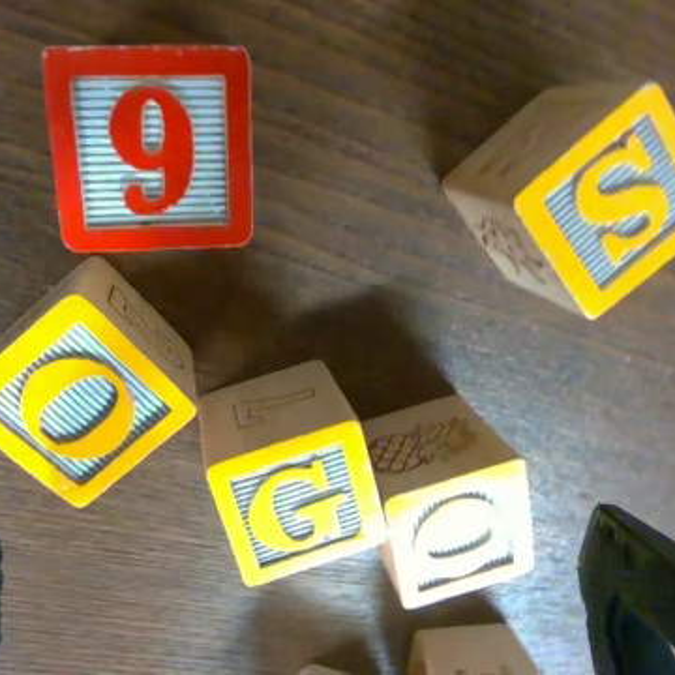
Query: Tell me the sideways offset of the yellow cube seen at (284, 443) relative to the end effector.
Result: right 0.3 cm
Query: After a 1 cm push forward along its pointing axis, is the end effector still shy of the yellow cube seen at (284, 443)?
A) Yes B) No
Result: A
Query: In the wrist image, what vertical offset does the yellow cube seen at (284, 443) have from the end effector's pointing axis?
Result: up 0.5 cm
